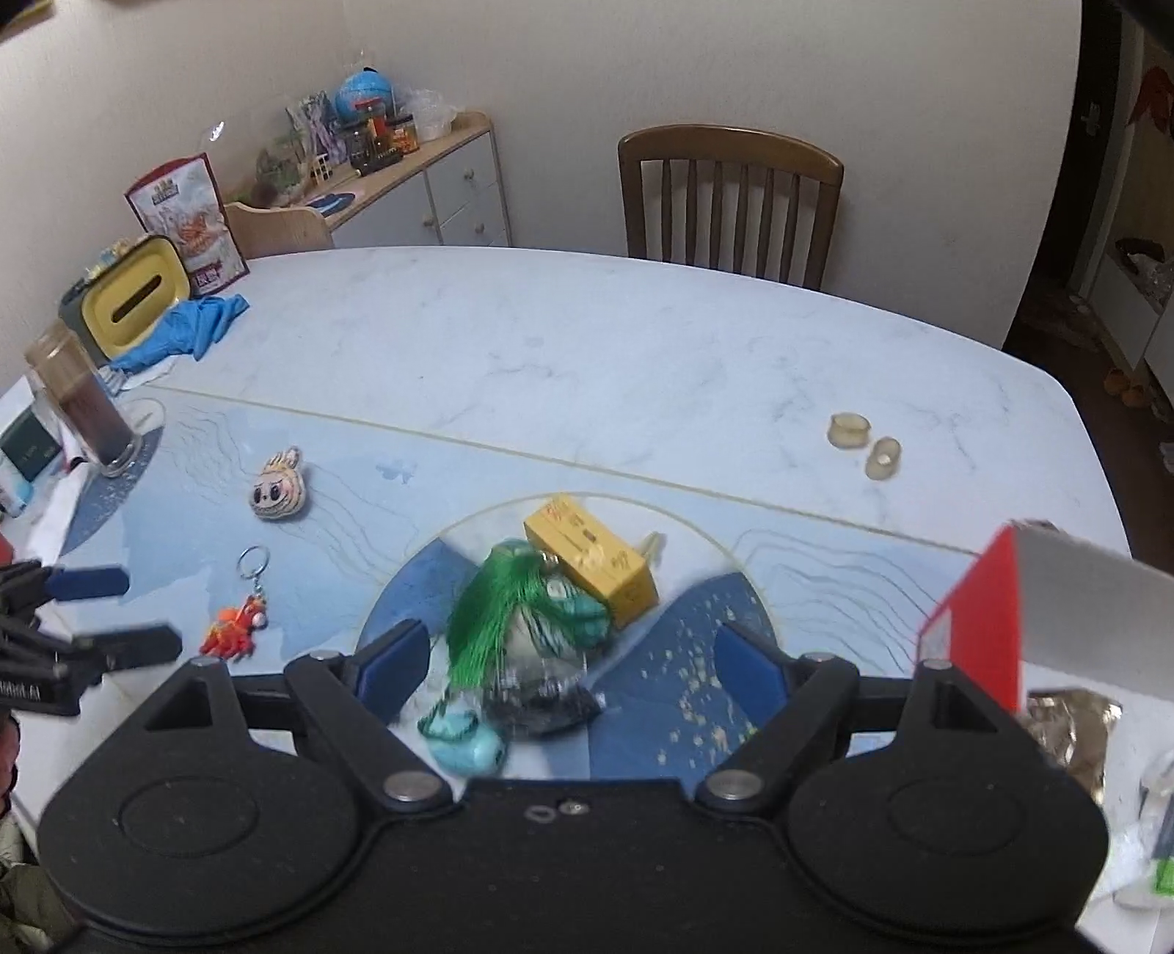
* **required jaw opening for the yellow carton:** 3.4 cm
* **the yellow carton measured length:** 8.3 cm
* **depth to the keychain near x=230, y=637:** 29.6 cm
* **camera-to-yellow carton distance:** 29.4 cm
